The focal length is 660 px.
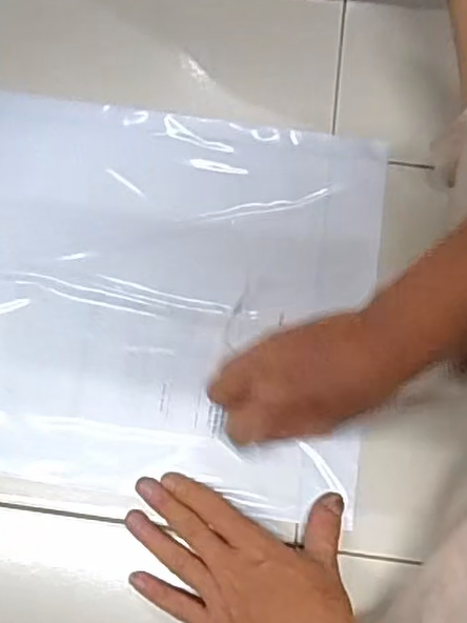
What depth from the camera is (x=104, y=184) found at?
1.663 feet

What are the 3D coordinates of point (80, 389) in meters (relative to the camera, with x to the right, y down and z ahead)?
(-0.116, 0.059, 0.480)

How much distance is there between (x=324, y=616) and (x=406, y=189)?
32.9 cm

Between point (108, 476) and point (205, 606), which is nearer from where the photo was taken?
point (205, 606)

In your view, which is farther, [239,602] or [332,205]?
[332,205]

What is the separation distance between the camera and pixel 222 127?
0.537m

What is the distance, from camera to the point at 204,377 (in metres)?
0.491

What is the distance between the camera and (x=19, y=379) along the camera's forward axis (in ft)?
1.551

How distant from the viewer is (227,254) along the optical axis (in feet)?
1.676

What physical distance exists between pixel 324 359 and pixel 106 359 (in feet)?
0.561

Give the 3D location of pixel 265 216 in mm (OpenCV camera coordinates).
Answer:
(22, -72, 522)

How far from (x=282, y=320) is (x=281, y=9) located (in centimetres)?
26.5

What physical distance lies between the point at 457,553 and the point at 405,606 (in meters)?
0.047

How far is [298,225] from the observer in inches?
20.57

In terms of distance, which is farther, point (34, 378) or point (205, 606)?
point (34, 378)

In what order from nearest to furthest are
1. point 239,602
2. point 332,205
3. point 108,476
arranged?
point 239,602, point 108,476, point 332,205

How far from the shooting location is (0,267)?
0.483 meters

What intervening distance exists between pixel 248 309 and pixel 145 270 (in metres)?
0.083

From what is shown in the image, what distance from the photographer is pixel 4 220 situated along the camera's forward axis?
49.2 centimetres

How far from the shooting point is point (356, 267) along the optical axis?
515mm

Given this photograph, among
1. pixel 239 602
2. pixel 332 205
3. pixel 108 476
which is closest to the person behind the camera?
pixel 239 602

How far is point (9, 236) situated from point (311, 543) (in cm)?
31.1

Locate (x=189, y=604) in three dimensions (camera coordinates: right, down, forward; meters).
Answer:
(-0.030, 0.198, 0.435)
